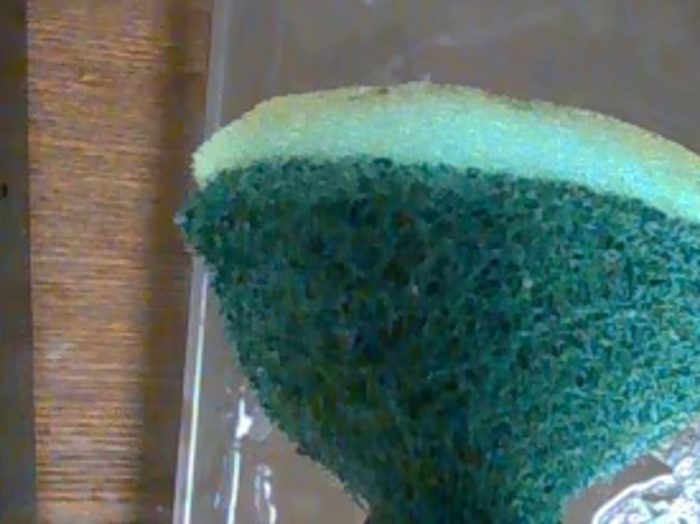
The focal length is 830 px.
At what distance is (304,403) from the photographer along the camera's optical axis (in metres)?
0.076

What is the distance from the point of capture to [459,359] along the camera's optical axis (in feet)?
0.227

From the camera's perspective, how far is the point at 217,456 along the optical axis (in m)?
0.232

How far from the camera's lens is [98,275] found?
0.741 feet

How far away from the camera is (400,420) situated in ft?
0.235

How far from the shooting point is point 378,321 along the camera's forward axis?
7.0 cm

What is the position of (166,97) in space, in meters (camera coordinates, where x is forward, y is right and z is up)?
(0.215, -0.045, 0.042)

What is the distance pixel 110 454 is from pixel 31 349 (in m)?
0.035

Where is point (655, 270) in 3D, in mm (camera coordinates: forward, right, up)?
(68, 26, -1)

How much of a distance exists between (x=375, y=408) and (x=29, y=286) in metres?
0.175

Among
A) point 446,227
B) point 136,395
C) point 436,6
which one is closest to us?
point 446,227

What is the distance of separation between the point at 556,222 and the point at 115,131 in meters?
0.171

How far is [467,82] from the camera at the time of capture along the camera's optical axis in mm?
210

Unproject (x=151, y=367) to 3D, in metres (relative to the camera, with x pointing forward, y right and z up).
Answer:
(0.231, -0.052, -0.028)

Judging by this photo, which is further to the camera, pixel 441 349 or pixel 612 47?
pixel 612 47

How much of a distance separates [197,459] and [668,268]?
175 millimetres

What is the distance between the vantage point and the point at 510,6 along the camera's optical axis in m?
0.206

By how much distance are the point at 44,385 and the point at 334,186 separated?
0.609 ft

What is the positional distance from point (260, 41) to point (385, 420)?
0.154 metres

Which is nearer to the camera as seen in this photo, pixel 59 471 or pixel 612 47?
pixel 612 47

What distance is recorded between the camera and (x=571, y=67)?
0.209 m

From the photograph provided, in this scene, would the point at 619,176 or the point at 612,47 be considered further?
the point at 612,47

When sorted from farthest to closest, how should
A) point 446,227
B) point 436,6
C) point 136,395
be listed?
point 136,395 → point 436,6 → point 446,227
